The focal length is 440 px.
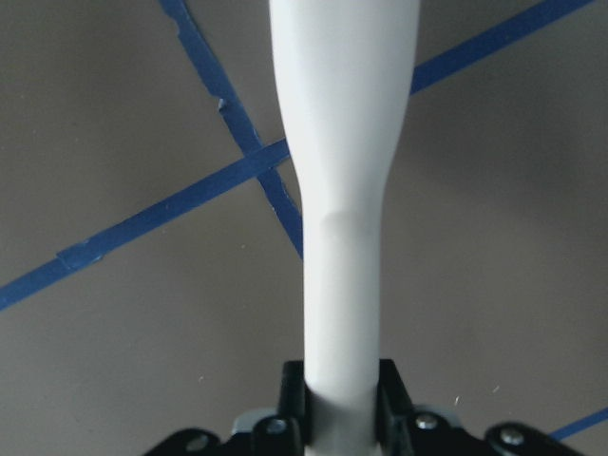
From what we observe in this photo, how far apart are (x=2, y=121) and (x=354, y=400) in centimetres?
17.2

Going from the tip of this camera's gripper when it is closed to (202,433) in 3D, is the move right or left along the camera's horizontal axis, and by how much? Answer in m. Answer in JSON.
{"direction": "left", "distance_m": 0.037}

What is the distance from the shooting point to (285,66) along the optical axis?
5.20 inches

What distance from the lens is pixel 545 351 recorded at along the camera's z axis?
25.1cm

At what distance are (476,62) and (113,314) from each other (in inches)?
7.98

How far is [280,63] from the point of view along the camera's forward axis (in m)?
0.134

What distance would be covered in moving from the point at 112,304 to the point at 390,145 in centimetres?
15.3

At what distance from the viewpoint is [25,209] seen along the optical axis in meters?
0.188

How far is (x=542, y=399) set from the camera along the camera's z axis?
0.265 meters

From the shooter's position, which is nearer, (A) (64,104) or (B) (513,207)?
(A) (64,104)

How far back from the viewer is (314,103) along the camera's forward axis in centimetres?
13.0

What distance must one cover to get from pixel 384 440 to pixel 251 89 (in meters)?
0.139

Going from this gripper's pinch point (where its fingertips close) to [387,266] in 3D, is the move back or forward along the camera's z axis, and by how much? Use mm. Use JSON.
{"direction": "forward", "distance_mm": 60}

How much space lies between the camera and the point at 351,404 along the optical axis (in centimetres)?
14.0

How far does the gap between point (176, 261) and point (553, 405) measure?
240 mm

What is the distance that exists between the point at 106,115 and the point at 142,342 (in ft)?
0.364

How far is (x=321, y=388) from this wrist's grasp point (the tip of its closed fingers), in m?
0.022

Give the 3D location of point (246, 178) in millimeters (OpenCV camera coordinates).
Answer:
(-28, -21, 195)

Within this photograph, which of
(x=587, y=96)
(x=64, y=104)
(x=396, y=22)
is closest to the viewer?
(x=396, y=22)

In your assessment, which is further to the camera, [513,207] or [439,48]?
[513,207]

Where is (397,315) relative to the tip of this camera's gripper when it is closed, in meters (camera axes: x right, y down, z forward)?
(0.035, -0.012, 0.071)

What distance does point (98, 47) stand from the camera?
0.169 m

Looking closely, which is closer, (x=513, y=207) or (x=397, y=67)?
(x=397, y=67)

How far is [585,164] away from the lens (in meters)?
0.211

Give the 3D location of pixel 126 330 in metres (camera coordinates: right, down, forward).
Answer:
(-0.090, 0.052, 0.216)

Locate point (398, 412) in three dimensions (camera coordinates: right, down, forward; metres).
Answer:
(0.025, 0.052, 0.122)

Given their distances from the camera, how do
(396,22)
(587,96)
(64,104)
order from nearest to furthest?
(396,22) → (64,104) → (587,96)
